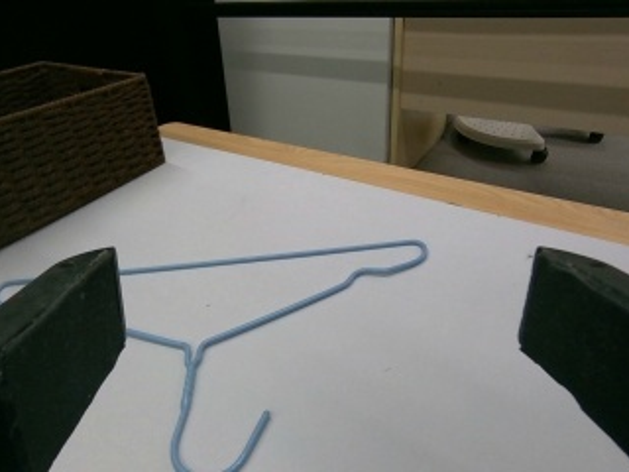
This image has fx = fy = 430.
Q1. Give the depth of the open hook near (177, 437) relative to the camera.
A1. 24.9 centimeters.

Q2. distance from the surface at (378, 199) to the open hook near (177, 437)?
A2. 30.8 centimeters.

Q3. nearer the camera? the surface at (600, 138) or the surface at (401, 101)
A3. The surface at (401, 101).

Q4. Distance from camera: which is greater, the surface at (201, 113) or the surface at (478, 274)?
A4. The surface at (201, 113).

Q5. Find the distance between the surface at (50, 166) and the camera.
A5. 44.2 centimeters.

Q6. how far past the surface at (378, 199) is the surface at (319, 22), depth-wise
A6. 99.0 centimeters.

